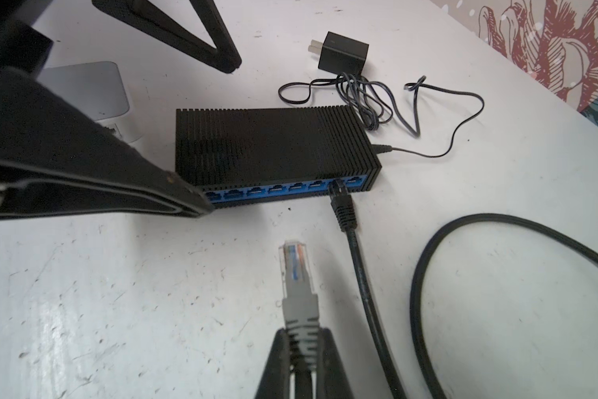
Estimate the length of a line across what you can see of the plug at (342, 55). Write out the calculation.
Physical span ≈ 6.3 cm
Edges: (310, 45), (364, 63)
Apparent span = sqrt((364 - 310)^2 + (63 - 45)^2) = 57 px
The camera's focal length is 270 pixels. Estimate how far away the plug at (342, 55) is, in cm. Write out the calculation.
Distance = focal length * physical span / apparent span = 270 * 6.3 / 57 = 29.8 cm
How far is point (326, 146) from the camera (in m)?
0.20
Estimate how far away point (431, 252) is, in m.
0.18
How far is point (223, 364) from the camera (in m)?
0.14
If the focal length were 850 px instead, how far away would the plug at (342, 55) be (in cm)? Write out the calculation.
Distance = focal length * physical span / apparent span = 850 * 6.3 / 57 = 93.9 cm
